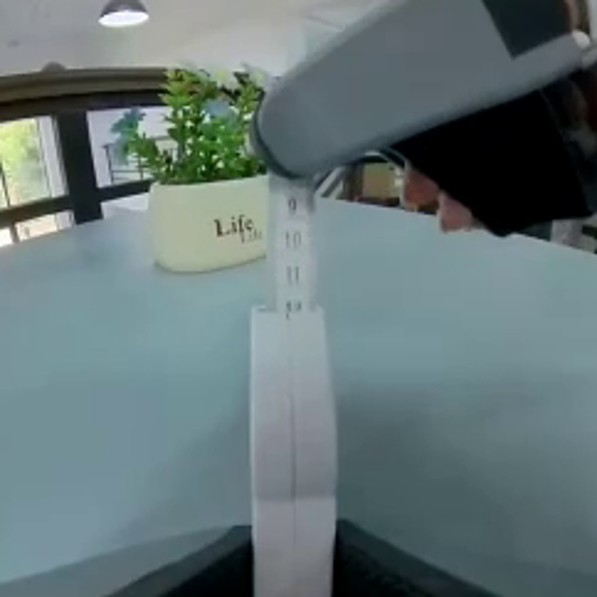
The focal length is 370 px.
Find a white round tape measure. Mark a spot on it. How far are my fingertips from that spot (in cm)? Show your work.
Where the fingertips would meet: at (313, 520), depth ≈ 11.0 cm
White round tape measure: at (294, 455), depth ≈ 9.4 cm
Forward = object depth - fingertip depth = 9.4 - 11.0 = -1.6 cm
Right of the fingertips ≈ -0.6 cm
Down from the fingertips ≈ -2.6 cm
Total distance = √(forward² + right² + down²) = √((-1.6)² + (-0.6)² + (-2.6)²) = 3.1 cm
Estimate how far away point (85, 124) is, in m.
0.585
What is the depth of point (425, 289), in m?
0.288
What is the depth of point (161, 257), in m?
0.330
